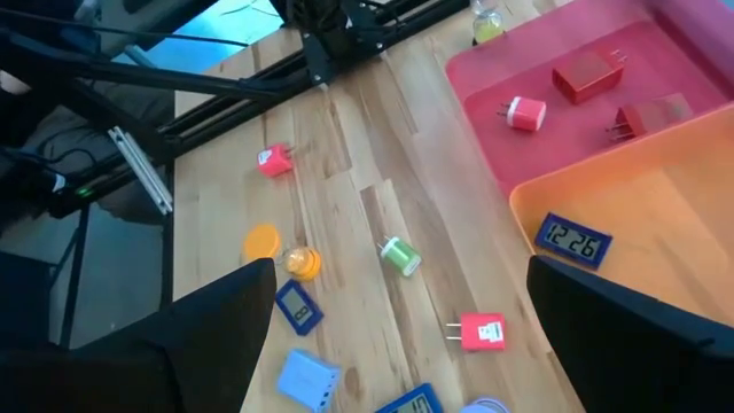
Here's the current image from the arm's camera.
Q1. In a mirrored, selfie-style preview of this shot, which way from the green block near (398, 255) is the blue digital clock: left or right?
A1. left

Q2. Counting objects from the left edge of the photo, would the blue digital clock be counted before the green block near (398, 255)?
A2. no

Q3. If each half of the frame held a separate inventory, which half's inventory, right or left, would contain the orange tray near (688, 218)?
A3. right

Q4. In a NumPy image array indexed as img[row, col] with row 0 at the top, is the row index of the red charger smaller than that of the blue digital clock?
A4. no

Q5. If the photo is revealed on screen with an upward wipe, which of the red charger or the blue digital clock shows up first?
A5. the red charger

